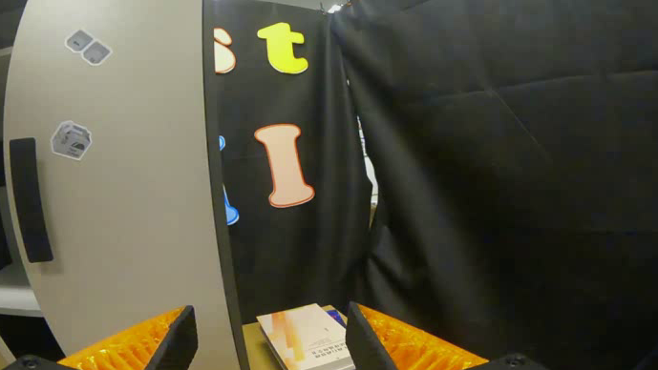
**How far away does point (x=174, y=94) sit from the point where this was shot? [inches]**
Point (x=174, y=94) sits about 12.2 in away.

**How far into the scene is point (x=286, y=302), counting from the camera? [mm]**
Approximately 993 mm.

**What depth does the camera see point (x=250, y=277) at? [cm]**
Looks like 91.1 cm.

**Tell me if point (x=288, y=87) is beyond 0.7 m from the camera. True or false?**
true

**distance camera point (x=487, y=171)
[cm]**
Looks like 72.4 cm.

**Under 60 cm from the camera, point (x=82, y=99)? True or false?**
true

